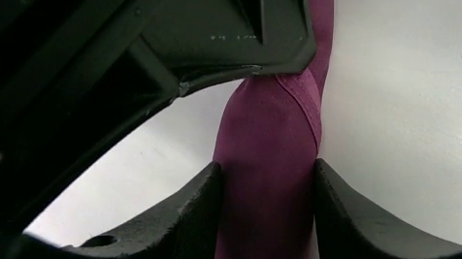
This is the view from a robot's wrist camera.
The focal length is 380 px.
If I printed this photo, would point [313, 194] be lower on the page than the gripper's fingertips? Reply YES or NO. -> YES
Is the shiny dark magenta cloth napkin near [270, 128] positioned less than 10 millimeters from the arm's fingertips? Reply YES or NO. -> NO
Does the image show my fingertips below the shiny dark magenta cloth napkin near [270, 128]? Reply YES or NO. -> YES
